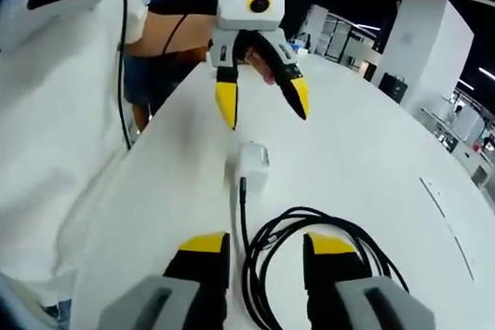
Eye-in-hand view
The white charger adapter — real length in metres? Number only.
0.059
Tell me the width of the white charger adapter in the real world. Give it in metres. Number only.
0.033
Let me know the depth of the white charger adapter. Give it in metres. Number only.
0.221
